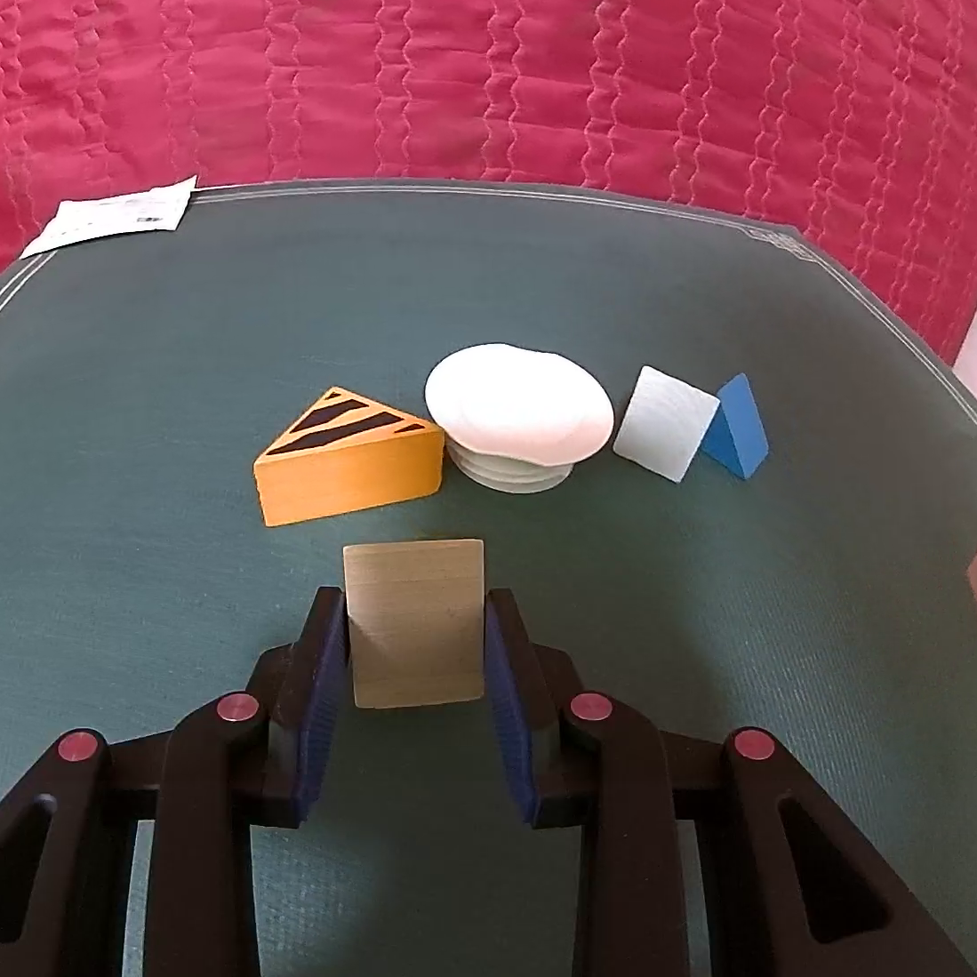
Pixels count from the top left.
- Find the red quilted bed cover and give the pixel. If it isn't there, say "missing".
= (x=417, y=13)
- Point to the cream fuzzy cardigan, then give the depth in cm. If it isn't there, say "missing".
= missing
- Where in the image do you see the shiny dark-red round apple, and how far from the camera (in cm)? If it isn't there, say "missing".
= missing
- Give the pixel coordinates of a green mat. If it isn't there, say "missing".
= (x=61, y=547)
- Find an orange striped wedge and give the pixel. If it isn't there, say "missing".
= (x=350, y=469)
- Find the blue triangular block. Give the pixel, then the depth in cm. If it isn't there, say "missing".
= (x=735, y=427), 19.2 centimetres
